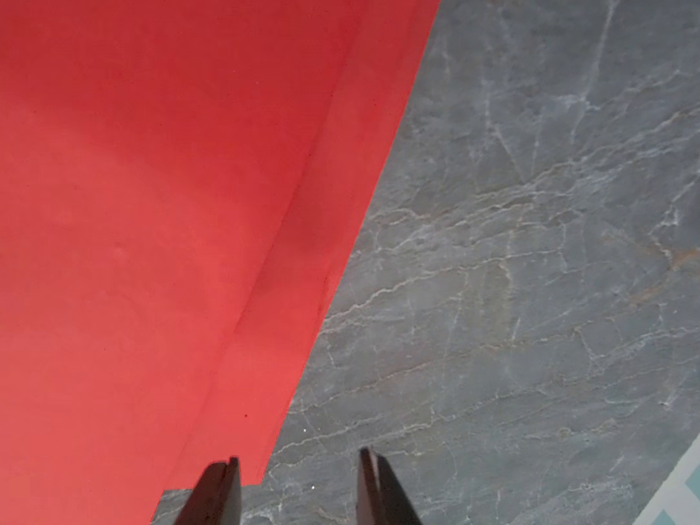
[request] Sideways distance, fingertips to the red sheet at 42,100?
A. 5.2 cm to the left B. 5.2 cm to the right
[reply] A
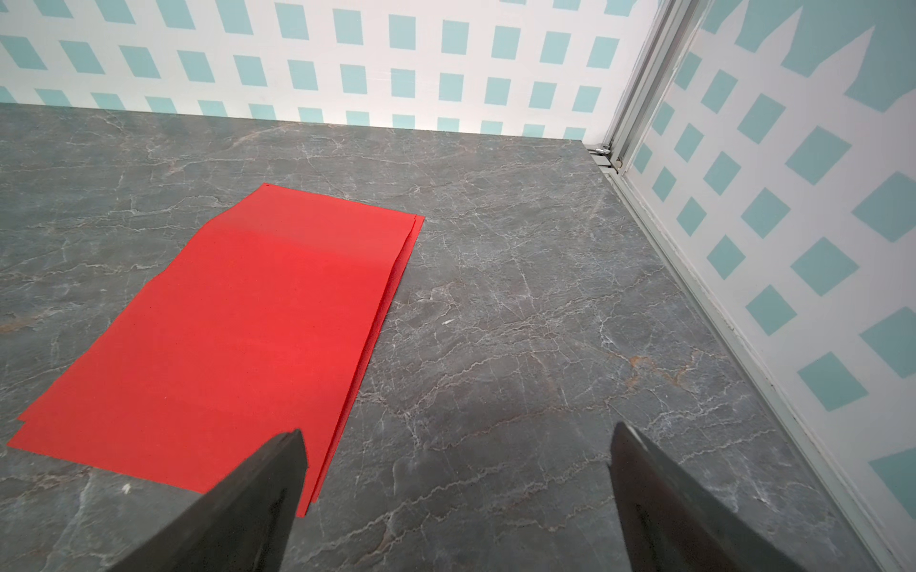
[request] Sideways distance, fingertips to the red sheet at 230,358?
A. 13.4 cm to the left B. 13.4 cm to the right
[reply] A
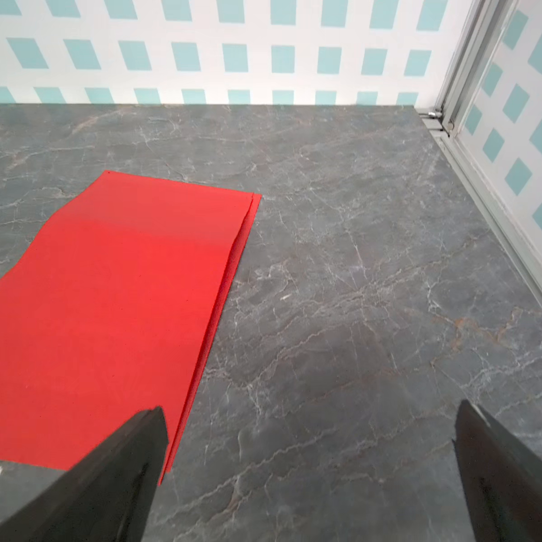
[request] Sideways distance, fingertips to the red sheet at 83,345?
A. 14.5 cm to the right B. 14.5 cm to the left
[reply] B
